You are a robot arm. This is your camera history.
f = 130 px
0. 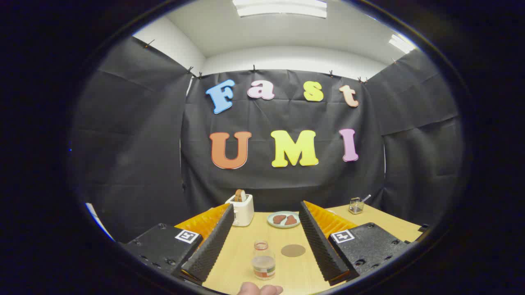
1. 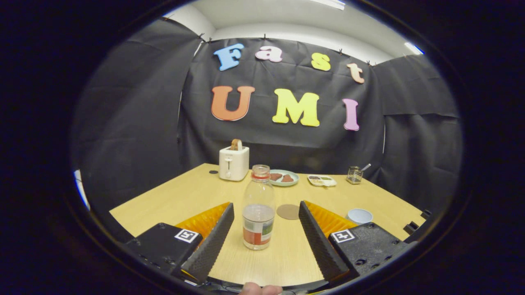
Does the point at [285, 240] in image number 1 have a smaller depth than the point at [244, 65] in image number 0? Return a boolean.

true

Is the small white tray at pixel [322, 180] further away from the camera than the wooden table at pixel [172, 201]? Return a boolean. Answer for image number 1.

true

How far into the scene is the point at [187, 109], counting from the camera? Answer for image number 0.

95.7cm

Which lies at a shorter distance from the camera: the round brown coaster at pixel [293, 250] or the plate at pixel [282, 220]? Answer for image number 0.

the round brown coaster

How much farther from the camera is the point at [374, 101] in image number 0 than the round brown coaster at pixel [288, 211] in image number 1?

59.1cm

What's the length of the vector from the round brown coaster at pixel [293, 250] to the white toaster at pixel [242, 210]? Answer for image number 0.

33.5cm

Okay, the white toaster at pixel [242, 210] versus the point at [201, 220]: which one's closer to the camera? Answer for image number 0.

the point at [201, 220]

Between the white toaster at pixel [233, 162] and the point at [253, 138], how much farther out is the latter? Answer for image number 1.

27.1cm

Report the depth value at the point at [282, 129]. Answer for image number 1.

89.5cm

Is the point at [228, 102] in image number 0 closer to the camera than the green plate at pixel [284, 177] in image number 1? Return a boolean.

false

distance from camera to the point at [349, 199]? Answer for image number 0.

90.0cm

